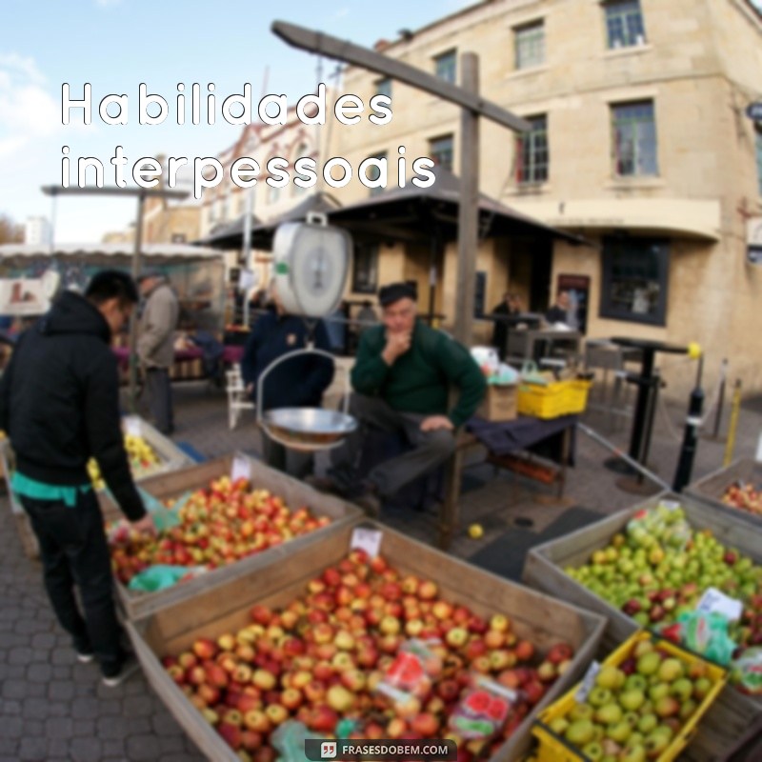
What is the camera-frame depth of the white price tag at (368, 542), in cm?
348.6
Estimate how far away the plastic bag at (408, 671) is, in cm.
252.5
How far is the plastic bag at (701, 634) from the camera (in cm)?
261.7
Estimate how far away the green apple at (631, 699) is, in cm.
226.2
